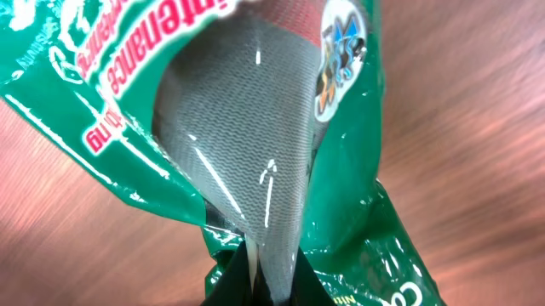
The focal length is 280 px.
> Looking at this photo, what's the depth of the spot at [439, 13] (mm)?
about 145 millimeters
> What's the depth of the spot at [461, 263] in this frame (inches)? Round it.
about 8 inches
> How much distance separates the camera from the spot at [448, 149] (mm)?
about 175 millimeters
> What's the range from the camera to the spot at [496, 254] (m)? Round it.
about 0.20 meters
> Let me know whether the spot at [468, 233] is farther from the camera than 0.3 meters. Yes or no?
no
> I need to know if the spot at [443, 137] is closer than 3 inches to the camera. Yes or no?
no
